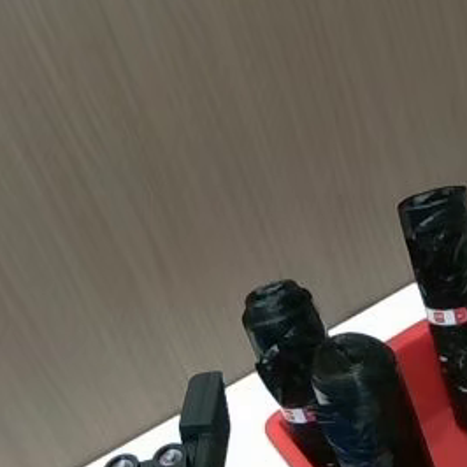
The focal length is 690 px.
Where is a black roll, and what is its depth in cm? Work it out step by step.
Location: (367, 416)
Edge pixels: (333, 450), (416, 420)
Span in the image = sqrt((416 - 333)^2 + (450 - 420)^2) = 88 px
Physical span: about 4.1 cm
Depth = focal length * physical span / span in the image = 690 * 4.1 / 88 = 32.1 cm
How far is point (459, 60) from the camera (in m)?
0.656
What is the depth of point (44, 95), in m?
0.503
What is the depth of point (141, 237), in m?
0.553
